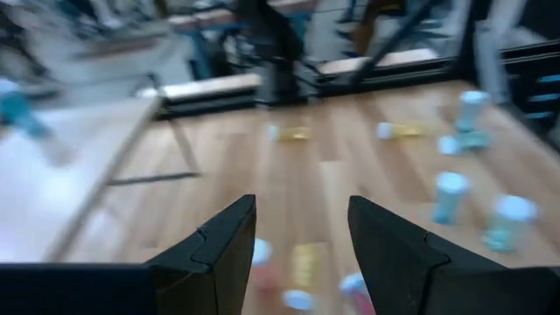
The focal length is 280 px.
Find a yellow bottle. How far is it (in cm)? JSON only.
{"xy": [409, 129], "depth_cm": 45.6}
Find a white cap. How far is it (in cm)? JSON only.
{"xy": [516, 208], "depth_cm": 25.9}
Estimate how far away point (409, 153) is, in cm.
42.4
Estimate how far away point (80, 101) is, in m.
2.829
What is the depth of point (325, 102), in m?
0.571
